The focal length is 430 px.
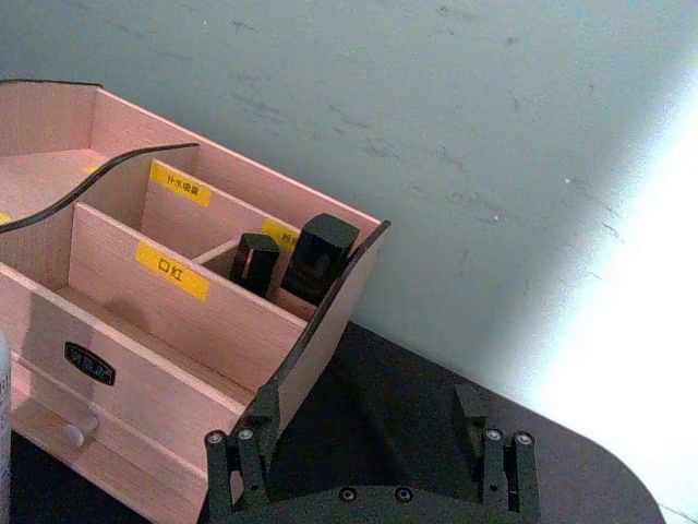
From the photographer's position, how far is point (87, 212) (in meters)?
0.250

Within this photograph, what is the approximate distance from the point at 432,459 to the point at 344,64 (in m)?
0.327

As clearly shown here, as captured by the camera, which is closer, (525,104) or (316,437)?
(316,437)

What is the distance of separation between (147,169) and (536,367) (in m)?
0.384

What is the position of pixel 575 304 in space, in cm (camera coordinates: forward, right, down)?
(38.7, 20.8, 3.8)

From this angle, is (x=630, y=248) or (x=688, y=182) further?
(x=630, y=248)

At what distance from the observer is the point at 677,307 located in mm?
364

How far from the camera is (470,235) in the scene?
0.392 m

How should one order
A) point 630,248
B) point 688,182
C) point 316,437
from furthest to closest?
point 630,248 → point 688,182 → point 316,437

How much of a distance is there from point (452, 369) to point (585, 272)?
0.160 m

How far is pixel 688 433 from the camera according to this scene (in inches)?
15.76

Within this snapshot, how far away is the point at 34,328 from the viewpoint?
0.692ft

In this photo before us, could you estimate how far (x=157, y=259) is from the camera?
0.802 ft

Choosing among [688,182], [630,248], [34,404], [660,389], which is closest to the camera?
[34,404]

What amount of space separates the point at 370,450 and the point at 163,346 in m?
0.158

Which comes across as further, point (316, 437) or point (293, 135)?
point (293, 135)

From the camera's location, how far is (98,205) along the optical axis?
26.9 centimetres

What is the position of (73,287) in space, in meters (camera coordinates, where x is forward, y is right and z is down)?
(0.274, -0.175, 0.016)

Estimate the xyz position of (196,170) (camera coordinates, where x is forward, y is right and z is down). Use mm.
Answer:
(348, -121, -74)

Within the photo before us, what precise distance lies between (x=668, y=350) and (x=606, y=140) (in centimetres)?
19.8

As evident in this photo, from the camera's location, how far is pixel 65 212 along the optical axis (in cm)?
24.9

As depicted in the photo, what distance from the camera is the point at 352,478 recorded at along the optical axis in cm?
27.8

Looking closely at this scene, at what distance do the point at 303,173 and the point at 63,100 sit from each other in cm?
20.3
